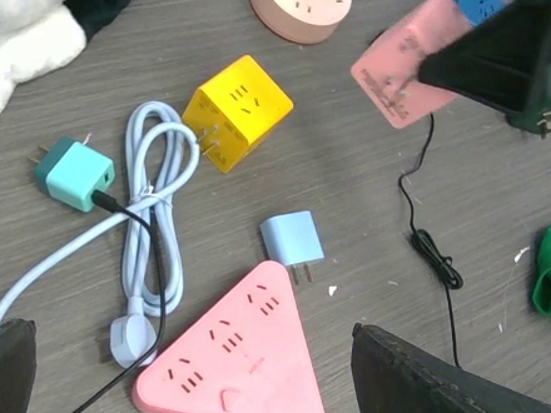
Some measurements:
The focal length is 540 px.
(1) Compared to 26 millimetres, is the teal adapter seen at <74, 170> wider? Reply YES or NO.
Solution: YES
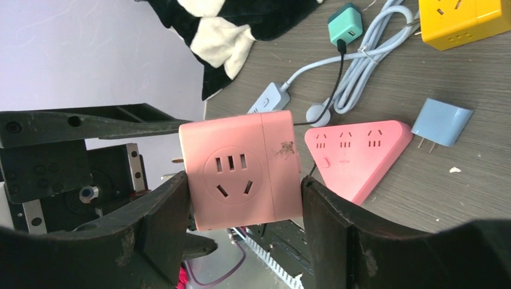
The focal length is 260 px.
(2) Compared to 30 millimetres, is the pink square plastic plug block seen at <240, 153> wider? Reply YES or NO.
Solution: YES
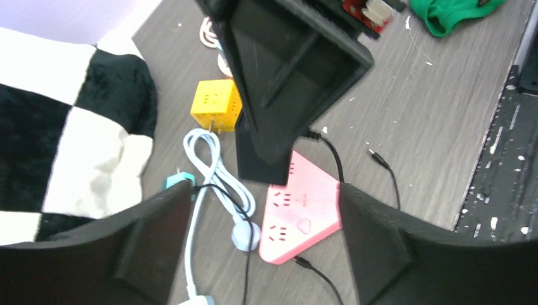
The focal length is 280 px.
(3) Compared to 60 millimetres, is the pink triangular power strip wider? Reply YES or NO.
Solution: YES
